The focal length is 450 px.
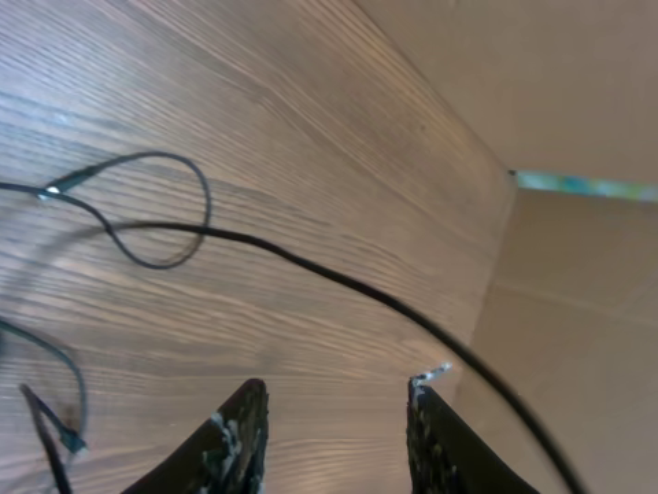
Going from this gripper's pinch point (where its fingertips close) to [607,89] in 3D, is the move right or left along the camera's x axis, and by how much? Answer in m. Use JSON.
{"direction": "right", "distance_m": 0.342}

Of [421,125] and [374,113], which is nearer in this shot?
[374,113]

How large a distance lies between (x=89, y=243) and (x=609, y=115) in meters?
0.642

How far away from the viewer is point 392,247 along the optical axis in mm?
671

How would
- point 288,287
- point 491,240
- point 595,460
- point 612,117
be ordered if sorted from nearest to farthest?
point 288,287
point 612,117
point 595,460
point 491,240

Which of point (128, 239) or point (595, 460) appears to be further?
point (595, 460)

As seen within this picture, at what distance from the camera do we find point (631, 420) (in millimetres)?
700

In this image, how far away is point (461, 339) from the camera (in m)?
0.881

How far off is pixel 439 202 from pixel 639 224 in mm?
374

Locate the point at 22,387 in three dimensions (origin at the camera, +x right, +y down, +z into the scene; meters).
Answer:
(-0.247, 0.113, 0.364)

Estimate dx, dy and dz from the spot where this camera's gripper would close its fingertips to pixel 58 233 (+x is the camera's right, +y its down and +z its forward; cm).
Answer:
(-21.9, -4.4, 26.6)

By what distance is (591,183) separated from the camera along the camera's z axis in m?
0.825

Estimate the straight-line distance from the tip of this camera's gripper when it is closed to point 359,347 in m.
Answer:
0.576

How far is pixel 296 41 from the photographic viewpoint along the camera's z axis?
0.486 m

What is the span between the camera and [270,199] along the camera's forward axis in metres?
0.499

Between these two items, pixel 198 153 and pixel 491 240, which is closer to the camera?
pixel 198 153

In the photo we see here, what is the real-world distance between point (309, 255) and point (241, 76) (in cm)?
22.1

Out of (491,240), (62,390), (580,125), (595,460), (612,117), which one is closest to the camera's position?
(62,390)

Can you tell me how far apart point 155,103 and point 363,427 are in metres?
0.555

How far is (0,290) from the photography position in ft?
1.121

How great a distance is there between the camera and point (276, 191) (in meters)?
0.503

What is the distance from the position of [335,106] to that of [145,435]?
1.366 ft

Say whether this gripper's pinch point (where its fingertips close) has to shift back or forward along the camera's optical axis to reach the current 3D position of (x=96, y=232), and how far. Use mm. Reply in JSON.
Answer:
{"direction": "forward", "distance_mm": 286}

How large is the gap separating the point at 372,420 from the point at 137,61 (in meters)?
0.597

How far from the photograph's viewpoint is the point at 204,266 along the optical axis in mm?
458

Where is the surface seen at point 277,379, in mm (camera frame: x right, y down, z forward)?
(-64, 165, 556)

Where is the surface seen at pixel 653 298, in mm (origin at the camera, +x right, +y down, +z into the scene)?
(547, 87, 726)
